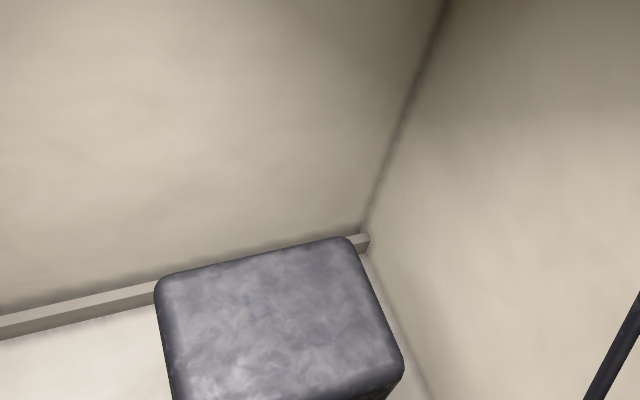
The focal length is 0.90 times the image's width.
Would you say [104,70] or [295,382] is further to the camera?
[104,70]

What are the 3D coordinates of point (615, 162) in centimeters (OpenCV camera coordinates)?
(53.5, -6.8, 104.2)

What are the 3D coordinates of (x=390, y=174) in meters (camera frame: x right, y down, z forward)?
(0.236, -0.085, 1.928)

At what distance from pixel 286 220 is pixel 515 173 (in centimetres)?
91.6

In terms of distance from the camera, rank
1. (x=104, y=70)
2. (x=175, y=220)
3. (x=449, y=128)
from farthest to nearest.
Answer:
(x=175, y=220)
(x=449, y=128)
(x=104, y=70)

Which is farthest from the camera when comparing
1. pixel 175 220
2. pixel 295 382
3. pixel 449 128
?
pixel 175 220

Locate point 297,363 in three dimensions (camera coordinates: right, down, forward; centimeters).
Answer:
(-4.3, 31.1, 109.5)

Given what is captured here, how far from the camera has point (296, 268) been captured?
1.22 metres

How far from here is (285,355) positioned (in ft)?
3.61

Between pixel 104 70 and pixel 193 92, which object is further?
pixel 193 92

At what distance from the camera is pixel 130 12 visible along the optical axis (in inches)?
45.76

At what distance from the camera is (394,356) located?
1.14 metres

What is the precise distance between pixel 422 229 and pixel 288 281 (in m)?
0.71

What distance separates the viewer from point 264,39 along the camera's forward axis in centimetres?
133.6

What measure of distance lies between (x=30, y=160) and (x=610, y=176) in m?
1.28

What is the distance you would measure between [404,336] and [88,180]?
1202mm

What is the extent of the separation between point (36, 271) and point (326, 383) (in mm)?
1120

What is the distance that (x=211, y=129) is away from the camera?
1.52 m

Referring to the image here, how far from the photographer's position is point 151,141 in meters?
1.48

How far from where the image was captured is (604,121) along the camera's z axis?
1.05 meters

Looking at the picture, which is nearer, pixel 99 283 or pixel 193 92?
pixel 193 92

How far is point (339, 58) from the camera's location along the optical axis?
1.47 m

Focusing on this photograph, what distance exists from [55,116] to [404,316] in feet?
4.29
